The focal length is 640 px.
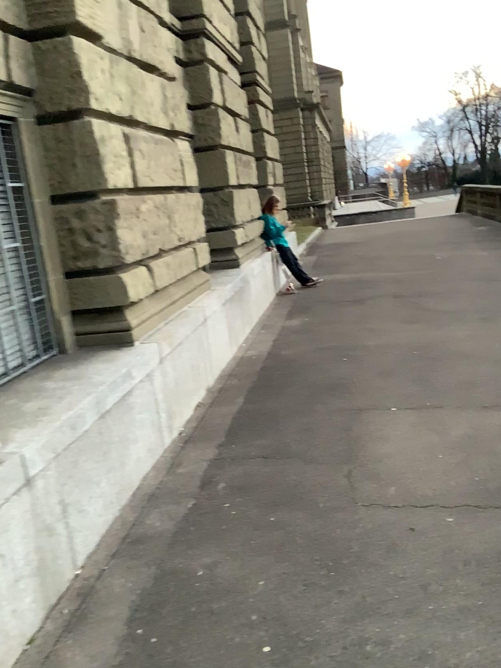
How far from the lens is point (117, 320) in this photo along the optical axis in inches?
175

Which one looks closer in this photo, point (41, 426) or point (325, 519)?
point (41, 426)

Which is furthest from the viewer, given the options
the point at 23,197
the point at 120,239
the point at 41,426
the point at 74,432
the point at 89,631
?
the point at 120,239

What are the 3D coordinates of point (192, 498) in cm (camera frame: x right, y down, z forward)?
(-32, 92, 365)

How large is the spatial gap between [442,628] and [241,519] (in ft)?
3.99

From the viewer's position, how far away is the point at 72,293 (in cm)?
429

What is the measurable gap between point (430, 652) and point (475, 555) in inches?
25.5

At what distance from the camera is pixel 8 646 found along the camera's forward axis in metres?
2.52

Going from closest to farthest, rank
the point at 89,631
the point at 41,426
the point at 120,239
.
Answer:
the point at 89,631
the point at 41,426
the point at 120,239

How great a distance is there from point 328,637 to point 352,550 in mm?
591

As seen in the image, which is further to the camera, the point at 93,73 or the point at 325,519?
the point at 93,73

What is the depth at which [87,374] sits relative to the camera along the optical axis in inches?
148

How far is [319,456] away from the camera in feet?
13.2

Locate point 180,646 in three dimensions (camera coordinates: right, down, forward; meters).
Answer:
(-0.27, 1.19, 2.50)

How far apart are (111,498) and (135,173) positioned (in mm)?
2447

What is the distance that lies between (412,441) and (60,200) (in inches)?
108

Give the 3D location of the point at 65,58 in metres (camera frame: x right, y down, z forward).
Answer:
(-1.16, -1.73, 3.98)

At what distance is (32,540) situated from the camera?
273 centimetres

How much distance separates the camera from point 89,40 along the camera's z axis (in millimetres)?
4137

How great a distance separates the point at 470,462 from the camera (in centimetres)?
375

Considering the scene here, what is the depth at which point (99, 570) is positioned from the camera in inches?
119

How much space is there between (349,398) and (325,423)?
48 centimetres
